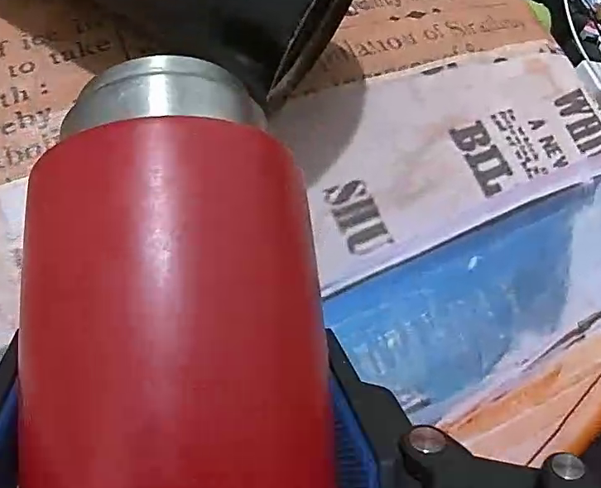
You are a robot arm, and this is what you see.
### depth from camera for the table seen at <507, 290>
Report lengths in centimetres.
Around 16.0 cm.

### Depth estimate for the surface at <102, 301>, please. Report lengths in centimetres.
Around 7.5 cm.

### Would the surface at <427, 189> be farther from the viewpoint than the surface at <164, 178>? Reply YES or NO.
YES.

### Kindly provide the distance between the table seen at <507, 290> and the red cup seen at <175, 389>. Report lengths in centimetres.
Around 12.5 cm.

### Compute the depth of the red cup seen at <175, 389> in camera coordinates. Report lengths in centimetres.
Around 7.1 cm.

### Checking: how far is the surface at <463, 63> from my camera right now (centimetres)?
Around 19.2 cm.

